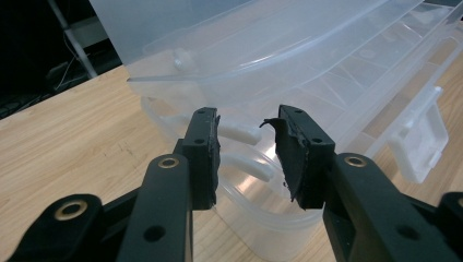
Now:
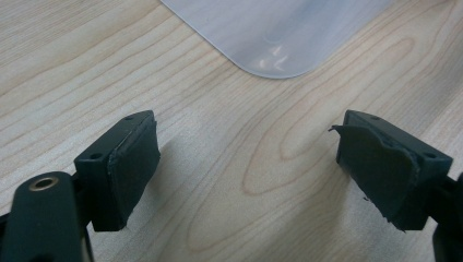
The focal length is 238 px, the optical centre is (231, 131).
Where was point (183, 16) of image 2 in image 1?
[222, 215]
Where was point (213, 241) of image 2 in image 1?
out of view
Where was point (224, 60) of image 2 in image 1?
[246, 248]
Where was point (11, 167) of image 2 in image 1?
out of view
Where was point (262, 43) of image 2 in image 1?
[267, 234]
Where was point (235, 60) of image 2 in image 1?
[252, 248]
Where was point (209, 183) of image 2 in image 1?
out of view
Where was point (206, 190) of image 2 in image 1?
out of view
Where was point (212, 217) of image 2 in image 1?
out of view
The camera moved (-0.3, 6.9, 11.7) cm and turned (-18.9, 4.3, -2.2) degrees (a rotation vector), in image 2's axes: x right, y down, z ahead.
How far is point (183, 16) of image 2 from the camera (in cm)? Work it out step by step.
In image 1: (222, 215)
Lens distortion: small
Without the rotation = (222, 215) rotated by (18.9, -4.3, 2.2) degrees = (203, 133)
Parallax in y = 133 − 16 = 117 px
Pixels from centre = 133 − 131 = 2 px
Depth = (focal length × move down − pixels from centre × move ahead) ÷ parallax = (238 × 6.9 − 2 × 11.7) ÷ 117 = (1642.2 − 23.4) ÷ 117 = 1618.8 ÷ 117 = 13.8 cm
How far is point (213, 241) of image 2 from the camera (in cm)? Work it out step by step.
In image 1: out of view, so can't triangulate
Estimated depth ≈ 8.9 cm
